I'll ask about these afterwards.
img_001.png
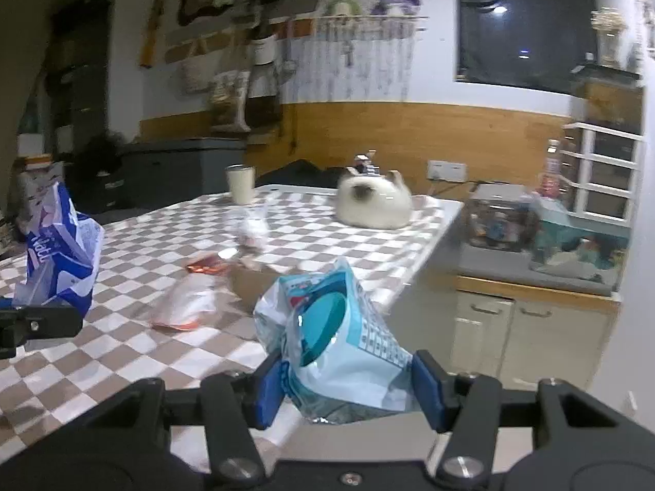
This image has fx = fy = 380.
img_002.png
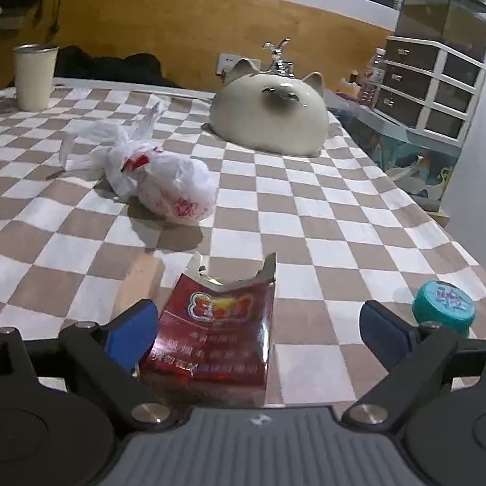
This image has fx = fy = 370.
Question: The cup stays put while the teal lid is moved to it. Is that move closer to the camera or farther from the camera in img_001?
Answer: farther

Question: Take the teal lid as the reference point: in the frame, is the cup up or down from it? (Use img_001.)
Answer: up

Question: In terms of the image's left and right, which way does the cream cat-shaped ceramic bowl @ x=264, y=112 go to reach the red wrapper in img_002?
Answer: left

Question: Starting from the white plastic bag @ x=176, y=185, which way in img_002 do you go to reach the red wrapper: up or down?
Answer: down

